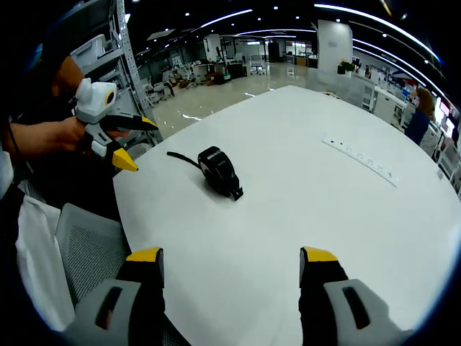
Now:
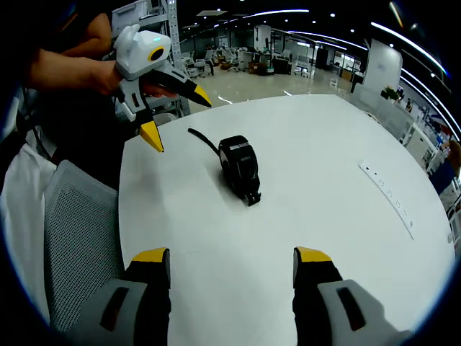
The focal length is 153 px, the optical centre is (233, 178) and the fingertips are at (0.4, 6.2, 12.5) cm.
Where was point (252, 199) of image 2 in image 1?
[236, 194]
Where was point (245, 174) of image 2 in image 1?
[225, 175]
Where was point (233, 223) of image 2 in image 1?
[226, 218]
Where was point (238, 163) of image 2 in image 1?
[217, 169]
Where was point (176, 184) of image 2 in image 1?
[170, 200]
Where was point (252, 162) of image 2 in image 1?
[227, 164]
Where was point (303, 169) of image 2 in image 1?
[274, 160]
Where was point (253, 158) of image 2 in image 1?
[228, 161]
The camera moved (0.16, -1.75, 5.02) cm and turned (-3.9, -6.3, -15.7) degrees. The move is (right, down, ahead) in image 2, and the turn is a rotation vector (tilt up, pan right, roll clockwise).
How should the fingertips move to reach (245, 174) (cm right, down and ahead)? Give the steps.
Match in image 1: (225, 175)
Lens distortion: small
Without the rotation = (225, 175) rotated by (3.9, 6.3, 15.7) degrees = (244, 165)
Parallax in y = 165 − 174 = -9 px, too small to triangulate
Estimated depth ≈ 22.9 cm
Right of the camera = (x − centre x) × depth ÷ focal length = (245 − 233) × 22.9 ÷ 153 = 1.8 cm
Down from the camera = (y − centre y) × depth ÷ focal length = (174 − 178) × 22.9 ÷ 153 = -0.6 cm
From the fingertips = (right, down, depth) − fingertips = (1.8, -0.6, 22.9) − (0.4, 6.2, 12.5) = (1.4, -6.8, 10.4) cm
Would closing now pinch that exact spot? no
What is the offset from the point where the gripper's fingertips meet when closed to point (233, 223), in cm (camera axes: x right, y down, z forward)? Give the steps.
Match in image 1: (226, 218)
Lens distortion: small
Without the rotation = (226, 218) rotated by (3.9, 6.3, 15.7) degrees = (234, 206)
Parallax in y = 206 − 223 = -17 px
Pixels from centre = 206 − 178 = 28 px
Depth = (focal length × move down − pixels from centre × move ahead) ÷ parallax = (153 × (-1.75) − 28 × 5.02) ÷ (-17) = (-267.75 − 140.56) ÷ (-17) = -408.31 ÷ (-17) = 24.0 cm
Right of the camera ≈ 0.1 cm
Down from the camera ≈ 7.4 cm
From the fingertips = (right, down, depth) − fingertips = (0.1, 7.4, 24.0) − (0.4, 6.2, 12.5) = (-0.3, 1.2, 11.5) cm
Would closing now pinch that exact spot? no
